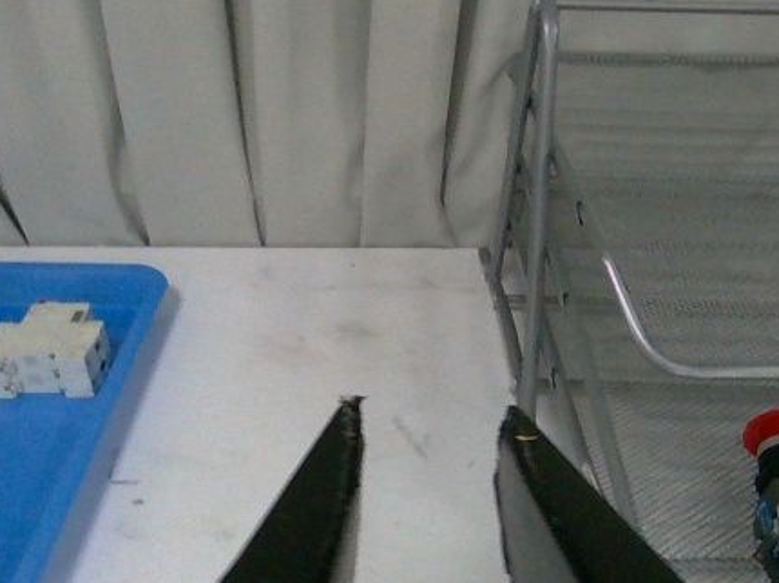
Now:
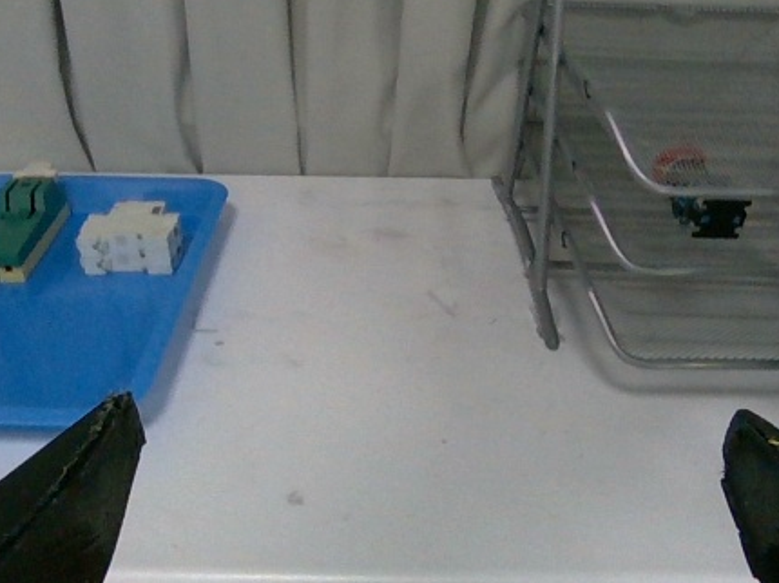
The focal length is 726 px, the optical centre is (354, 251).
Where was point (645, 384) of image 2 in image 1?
hidden
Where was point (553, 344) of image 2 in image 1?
hidden
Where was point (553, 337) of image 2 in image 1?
hidden
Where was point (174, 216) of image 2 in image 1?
[97, 325]
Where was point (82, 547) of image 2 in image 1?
on the gripper
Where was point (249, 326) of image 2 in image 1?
[176, 474]
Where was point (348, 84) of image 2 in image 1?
[308, 150]
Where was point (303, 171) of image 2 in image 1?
[262, 242]
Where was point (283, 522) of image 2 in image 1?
out of view
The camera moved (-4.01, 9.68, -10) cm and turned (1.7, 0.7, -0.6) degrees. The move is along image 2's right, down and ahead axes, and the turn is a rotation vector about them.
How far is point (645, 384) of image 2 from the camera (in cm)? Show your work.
In image 1: hidden, so can't triangulate
Depth ≈ 50.1 cm
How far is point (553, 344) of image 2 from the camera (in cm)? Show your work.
In image 1: hidden, so can't triangulate
Depth ≈ 53.1 cm
